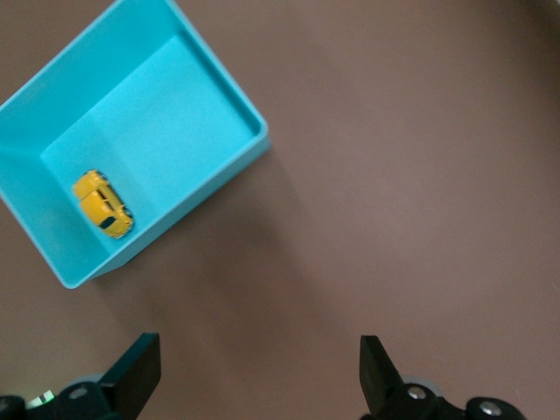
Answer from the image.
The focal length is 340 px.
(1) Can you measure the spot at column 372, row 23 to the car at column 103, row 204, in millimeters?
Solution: 456 millimetres.
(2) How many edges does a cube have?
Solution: Twelve edges.
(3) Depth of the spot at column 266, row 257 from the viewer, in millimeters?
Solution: 494 millimetres.
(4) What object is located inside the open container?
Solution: A toy car.
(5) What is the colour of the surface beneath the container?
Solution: The surface is brown.
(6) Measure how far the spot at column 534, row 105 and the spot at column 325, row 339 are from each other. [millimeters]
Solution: 425 millimetres.
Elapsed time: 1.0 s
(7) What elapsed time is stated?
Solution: 1.0 s
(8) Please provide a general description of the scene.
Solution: An open rectangular container holding a small toy vehicle rests on a plain brown surface, partly cut off by the edge of the view. Two dark gripper fingers extend into view along the bottom edge, and much of the surface is empty.
